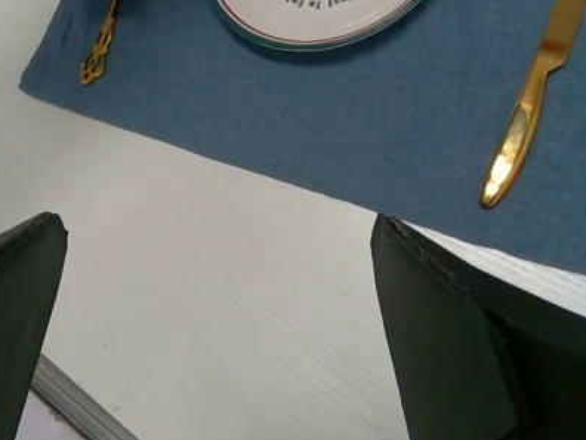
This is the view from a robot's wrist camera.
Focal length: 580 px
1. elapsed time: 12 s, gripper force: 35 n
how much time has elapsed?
12 seconds have elapsed.
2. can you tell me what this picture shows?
a dark gripper is over a white surface with a blue cloth on it, where a gold knife, another ornate gold utensil and part of a white plate with a coloured rim can be seen.
3. Robot, how far forward along the tool axis is the plate at (329,28) from your fingertips (cm)? Just the number.
26
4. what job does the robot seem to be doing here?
setting a table
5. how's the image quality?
a bit soft and grainy
